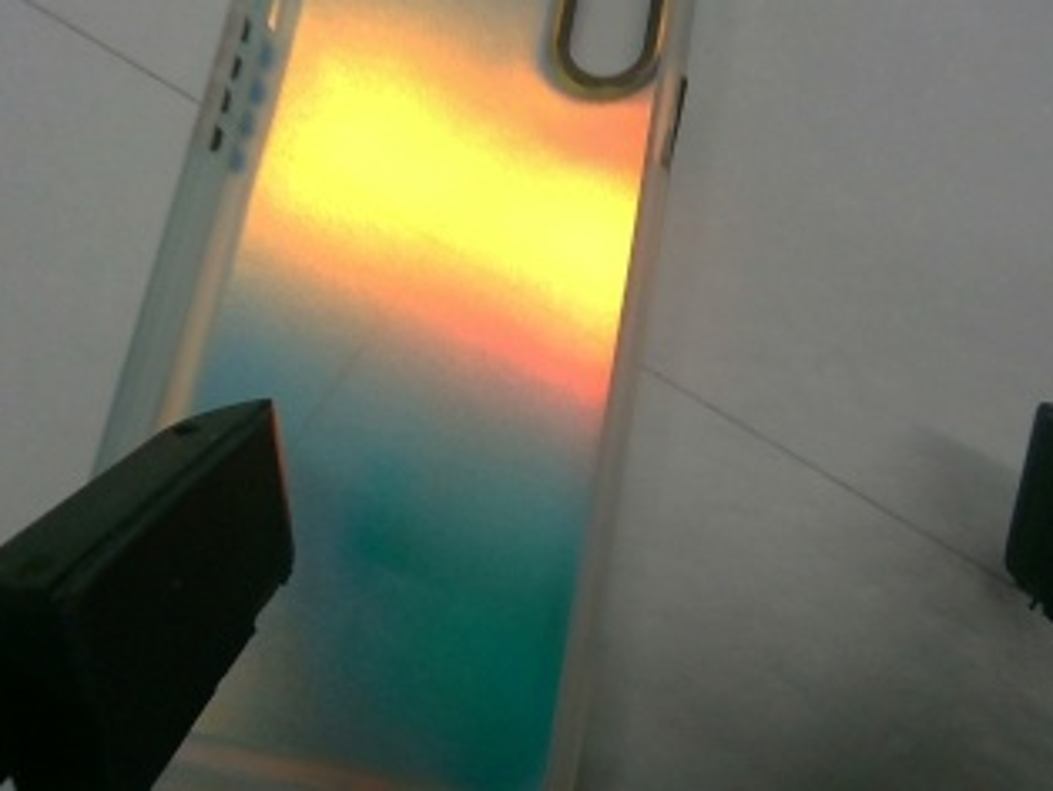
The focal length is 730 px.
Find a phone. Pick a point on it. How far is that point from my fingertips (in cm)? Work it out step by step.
Where the fingertips would meet: pixel (636, 430), depth: about 11.2 cm
Phone: pixel (420, 306), depth: about 11.4 cm
Ahead = object depth - fingertip depth = 11.4 - 11.2 = 0.2 cm
Right of the fingertips: about -3.4 cm
Down from the fingertips: about -1.9 cm
Straight-line distance = sqrt(ahead^2 + right^2 + down^2) = sqrt(0.2^2 + (-3.4)^2 + (-1.9)^2) = 3.9 cm
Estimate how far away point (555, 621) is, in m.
0.104
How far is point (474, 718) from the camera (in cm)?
10.2
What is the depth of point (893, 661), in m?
0.099
